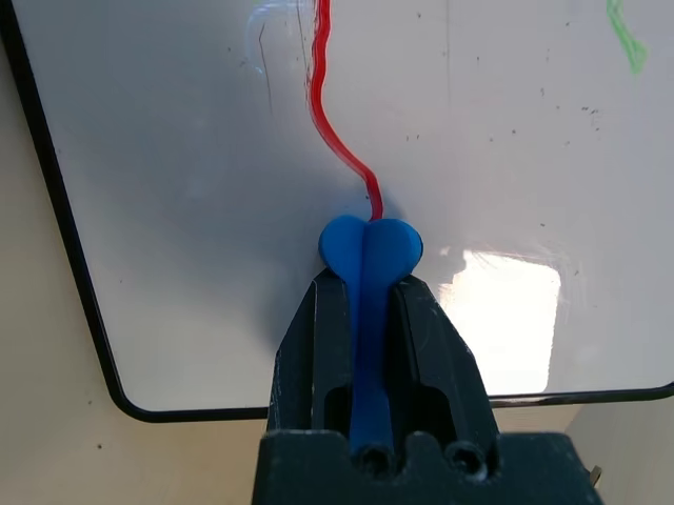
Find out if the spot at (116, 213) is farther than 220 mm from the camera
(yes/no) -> no
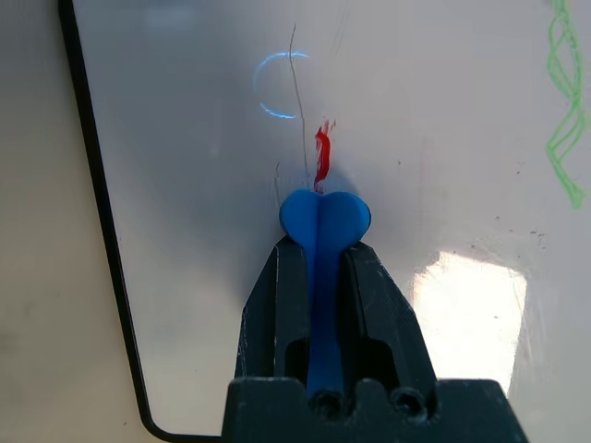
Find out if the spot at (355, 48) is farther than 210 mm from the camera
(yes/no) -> no
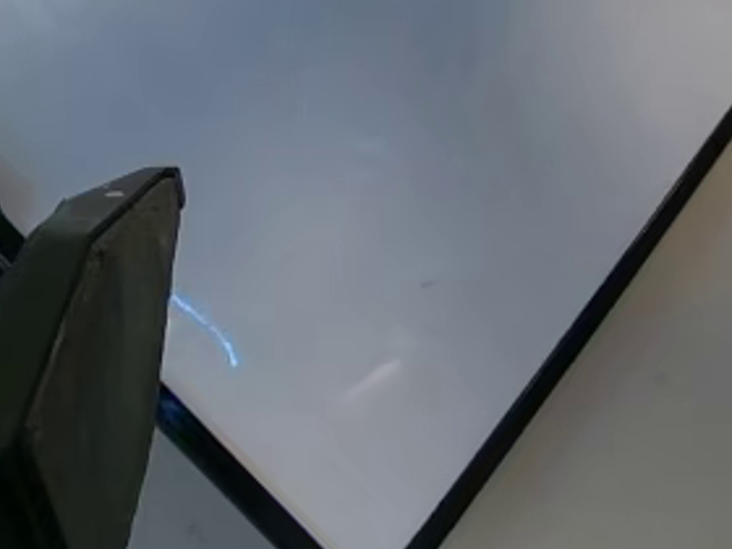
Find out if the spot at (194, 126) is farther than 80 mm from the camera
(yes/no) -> yes
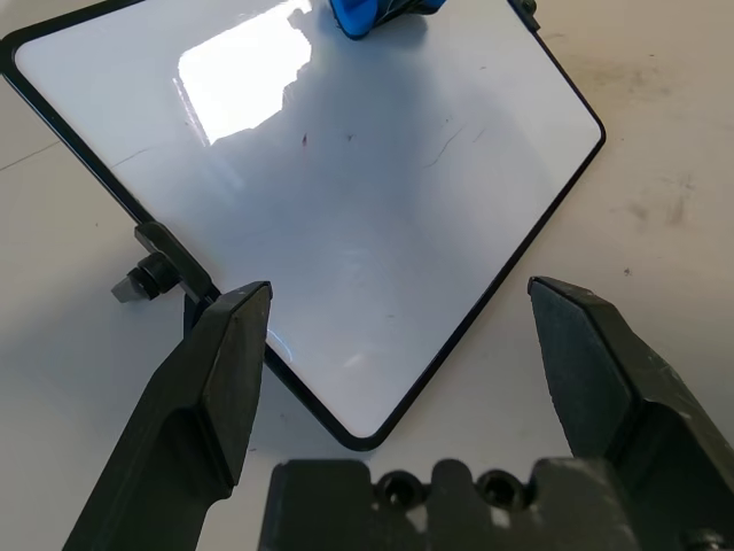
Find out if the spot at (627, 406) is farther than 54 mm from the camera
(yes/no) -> yes
